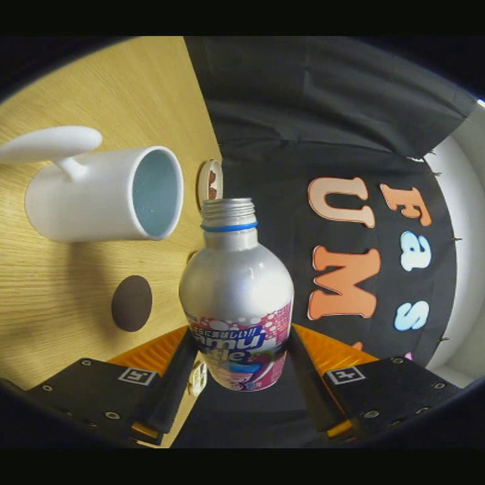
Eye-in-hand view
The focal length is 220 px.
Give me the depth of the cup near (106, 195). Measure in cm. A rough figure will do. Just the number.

10

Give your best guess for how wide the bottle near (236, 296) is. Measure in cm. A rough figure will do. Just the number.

6

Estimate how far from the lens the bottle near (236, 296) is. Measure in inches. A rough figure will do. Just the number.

4

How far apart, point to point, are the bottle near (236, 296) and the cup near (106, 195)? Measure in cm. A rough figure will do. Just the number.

9

